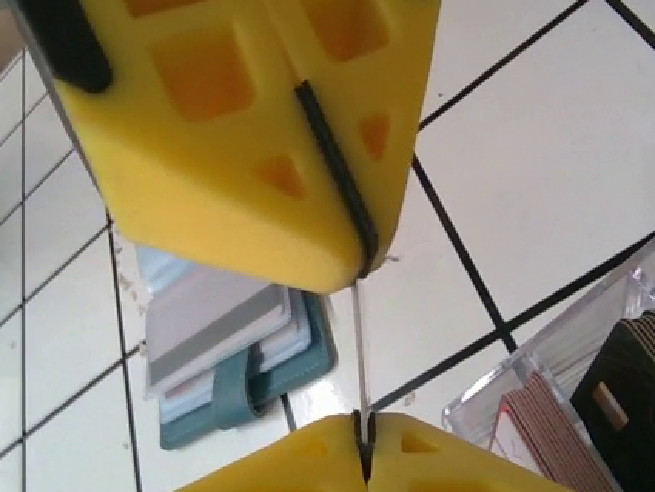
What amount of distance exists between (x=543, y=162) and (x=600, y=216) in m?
0.032

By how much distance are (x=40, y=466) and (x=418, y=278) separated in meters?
0.266

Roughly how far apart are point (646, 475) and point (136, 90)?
13.8 centimetres

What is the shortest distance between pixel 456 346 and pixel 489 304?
0.020 metres

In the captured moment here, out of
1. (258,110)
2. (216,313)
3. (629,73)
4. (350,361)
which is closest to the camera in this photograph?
(258,110)

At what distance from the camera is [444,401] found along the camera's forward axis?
0.222m

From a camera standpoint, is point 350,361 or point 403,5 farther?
point 350,361

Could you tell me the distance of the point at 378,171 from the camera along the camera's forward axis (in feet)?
0.248

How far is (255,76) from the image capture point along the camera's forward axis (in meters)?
0.072

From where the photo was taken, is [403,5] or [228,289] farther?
[228,289]

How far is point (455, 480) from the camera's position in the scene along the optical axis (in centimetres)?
7.0

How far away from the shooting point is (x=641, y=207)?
199 millimetres

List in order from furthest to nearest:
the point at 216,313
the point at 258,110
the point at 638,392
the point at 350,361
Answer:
the point at 216,313 > the point at 350,361 > the point at 638,392 > the point at 258,110

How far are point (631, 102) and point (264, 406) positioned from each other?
0.637 feet

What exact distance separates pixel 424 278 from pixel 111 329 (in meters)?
0.210

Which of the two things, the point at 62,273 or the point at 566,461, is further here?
the point at 62,273

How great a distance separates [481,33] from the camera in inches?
10.36

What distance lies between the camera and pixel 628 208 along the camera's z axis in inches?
7.93

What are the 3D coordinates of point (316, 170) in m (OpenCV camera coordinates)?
(-0.001, -0.009, 0.074)

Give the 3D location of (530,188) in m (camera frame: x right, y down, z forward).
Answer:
(0.077, -0.022, 0.226)

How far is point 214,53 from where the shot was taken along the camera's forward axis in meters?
0.073

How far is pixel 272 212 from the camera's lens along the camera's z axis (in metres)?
0.072

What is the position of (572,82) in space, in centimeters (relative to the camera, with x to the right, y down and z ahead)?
(9.5, -6.3, 22.8)
